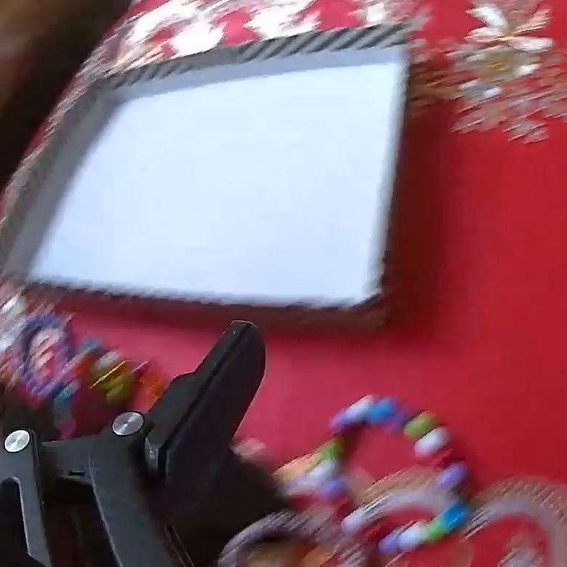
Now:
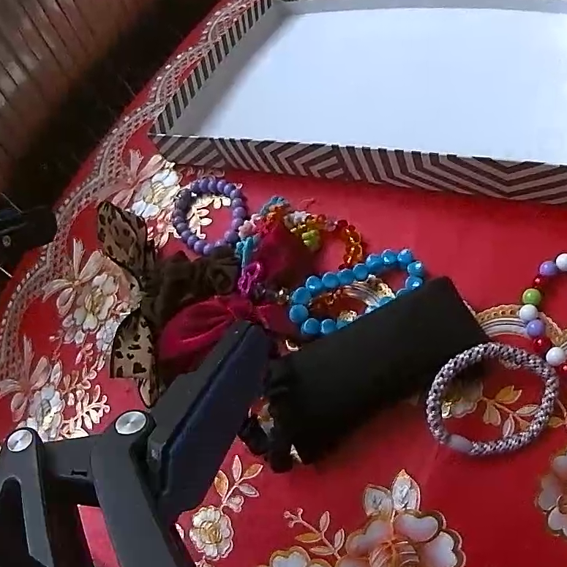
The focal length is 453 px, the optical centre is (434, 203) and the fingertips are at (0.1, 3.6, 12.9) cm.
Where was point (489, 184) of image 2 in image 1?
[279, 321]
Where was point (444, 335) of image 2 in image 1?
[239, 497]
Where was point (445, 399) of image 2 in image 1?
out of view
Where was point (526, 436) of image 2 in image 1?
out of view
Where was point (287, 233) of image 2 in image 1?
[95, 384]
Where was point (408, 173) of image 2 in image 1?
[199, 312]
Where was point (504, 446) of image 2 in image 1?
out of view
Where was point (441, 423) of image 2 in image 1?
out of view
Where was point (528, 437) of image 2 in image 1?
out of view
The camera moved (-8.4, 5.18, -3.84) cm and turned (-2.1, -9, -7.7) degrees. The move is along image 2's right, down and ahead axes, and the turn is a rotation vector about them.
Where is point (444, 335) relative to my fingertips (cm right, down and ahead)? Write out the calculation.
Same point in image 1: (239, 497)
Lens distortion: too large to triangulate
Depth ≈ 20.5 cm
Right of the camera ≈ 0.5 cm
Down from the camera ≈ 6.2 cm
Offset = (right, down, depth) − fingertips = (0.5, 6.2, 20.5) − (0.1, 3.6, 12.9) = (0.4, 2.6, 7.6) cm
Between the fingers? no
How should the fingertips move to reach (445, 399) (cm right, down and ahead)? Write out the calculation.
Same point in image 1: out of view, so can't triangulate
Depth ≈ 20.6 cm
Right of the camera ≈ 0.5 cm
Down from the camera ≈ 9.6 cm
Offset = (right, down, depth) − fingertips = (0.5, 9.6, 20.6) − (0.1, 3.6, 12.9) = (0.4, 6.0, 7.7) cm
Between the fingers? no
